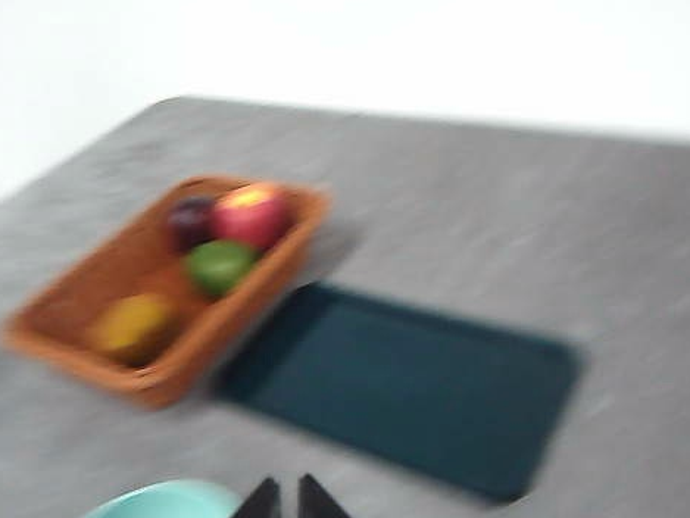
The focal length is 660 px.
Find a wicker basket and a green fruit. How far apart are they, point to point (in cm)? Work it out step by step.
Wicker basket: at (137, 261), depth ~ 68.2 cm
Green fruit: at (217, 264), depth ~ 61.1 cm
Gap across the image ~ 9.0 cm
Depth gap = 68.2 - 61.1 = 7.1 cm
Distance = sqrt(gap across the image**2 + depth gap**2) = sqrt(9.0**2 + 7.1**2) = 11.5 cm
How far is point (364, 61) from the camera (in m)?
0.881
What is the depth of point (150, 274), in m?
0.694
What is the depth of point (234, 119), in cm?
98.4
